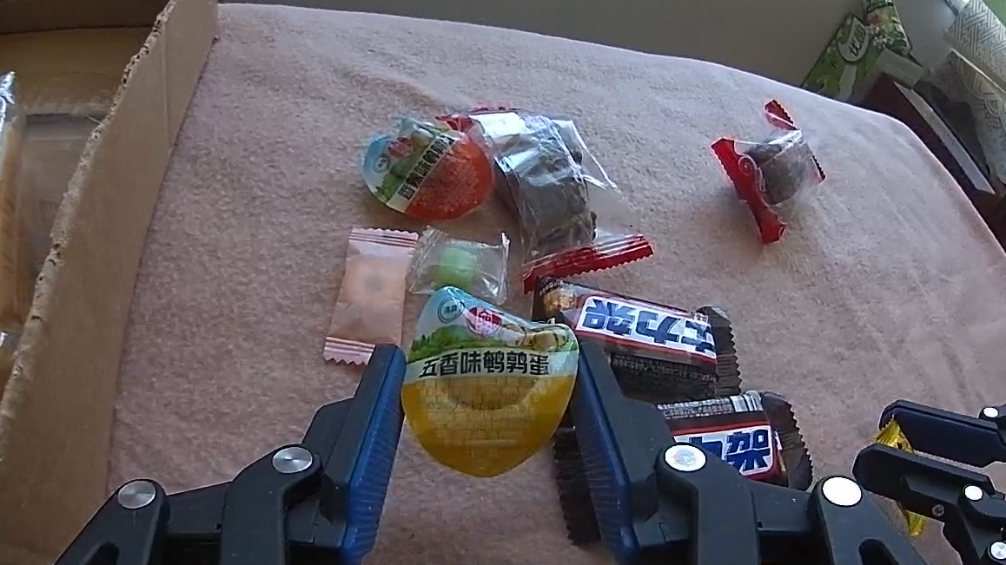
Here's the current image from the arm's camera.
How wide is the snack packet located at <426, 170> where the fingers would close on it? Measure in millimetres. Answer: Approximately 46 mm
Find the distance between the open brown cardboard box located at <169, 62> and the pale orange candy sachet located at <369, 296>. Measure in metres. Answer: Approximately 0.101 m
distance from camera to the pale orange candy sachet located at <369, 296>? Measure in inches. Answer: Approximately 6.2 in
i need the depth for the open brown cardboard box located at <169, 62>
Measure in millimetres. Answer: Approximately 145 mm
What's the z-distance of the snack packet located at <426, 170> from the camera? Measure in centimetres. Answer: Approximately 18.2 cm
